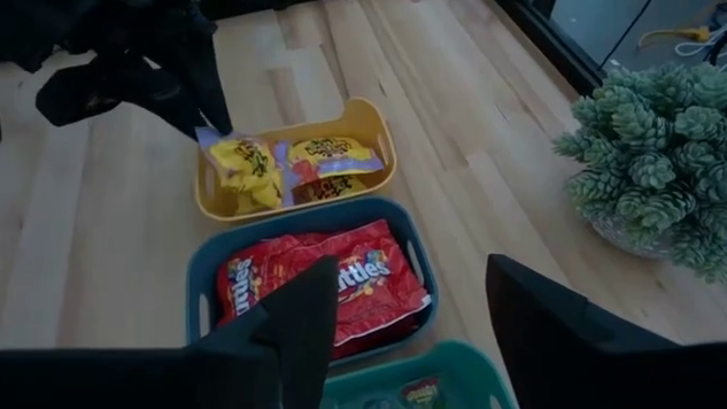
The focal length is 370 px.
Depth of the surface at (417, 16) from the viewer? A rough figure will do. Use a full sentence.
The estimated depth of the surface at (417, 16) from the camera is 50 centimetres.

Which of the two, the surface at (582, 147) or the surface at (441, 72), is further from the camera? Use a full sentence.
Given the surface at (582, 147) and the surface at (441, 72), the farther one from the lens is the surface at (441, 72).

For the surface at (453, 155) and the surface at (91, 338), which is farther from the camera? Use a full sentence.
Between the surface at (453, 155) and the surface at (91, 338), the more distant from the lens is the surface at (453, 155).

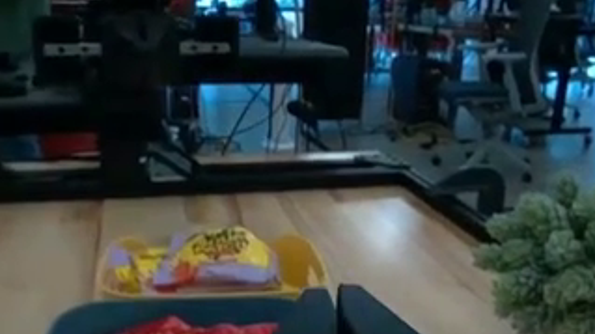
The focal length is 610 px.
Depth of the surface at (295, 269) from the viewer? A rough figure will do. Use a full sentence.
The estimated depth of the surface at (295, 269) from the camera is 46 centimetres.

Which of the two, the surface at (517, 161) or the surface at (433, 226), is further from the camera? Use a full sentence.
Given the surface at (517, 161) and the surface at (433, 226), the farther one from the lens is the surface at (517, 161).

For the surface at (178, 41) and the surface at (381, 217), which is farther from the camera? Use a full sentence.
Between the surface at (178, 41) and the surface at (381, 217), the more distant from the lens is the surface at (381, 217).

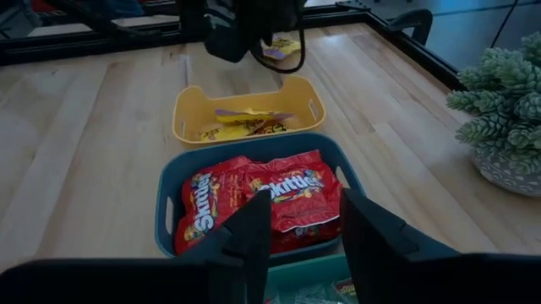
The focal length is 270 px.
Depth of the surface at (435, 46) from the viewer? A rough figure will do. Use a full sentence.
The estimated depth of the surface at (435, 46) from the camera is 247 centimetres.

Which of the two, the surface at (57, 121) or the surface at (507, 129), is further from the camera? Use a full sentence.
Given the surface at (57, 121) and the surface at (507, 129), the farther one from the lens is the surface at (57, 121).

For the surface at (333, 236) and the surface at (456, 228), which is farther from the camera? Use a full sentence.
Between the surface at (333, 236) and the surface at (456, 228), the more distant from the lens is the surface at (456, 228).

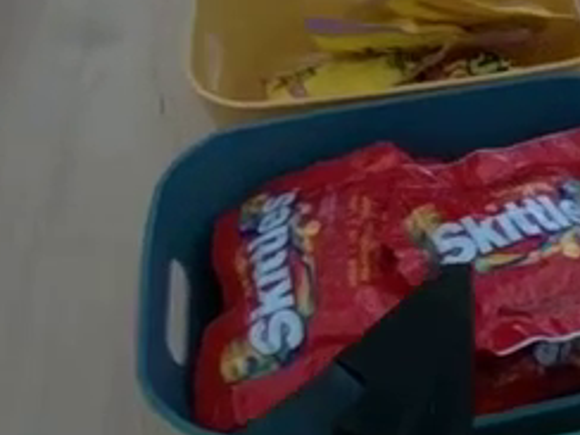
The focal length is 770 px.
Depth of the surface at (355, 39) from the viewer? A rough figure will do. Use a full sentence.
The estimated depth of the surface at (355, 39) from the camera is 34 centimetres.

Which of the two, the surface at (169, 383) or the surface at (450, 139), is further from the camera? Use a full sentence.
Given the surface at (169, 383) and the surface at (450, 139), the farther one from the lens is the surface at (450, 139).

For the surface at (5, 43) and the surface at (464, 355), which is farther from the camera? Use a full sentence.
Between the surface at (5, 43) and the surface at (464, 355), the more distant from the lens is the surface at (5, 43).

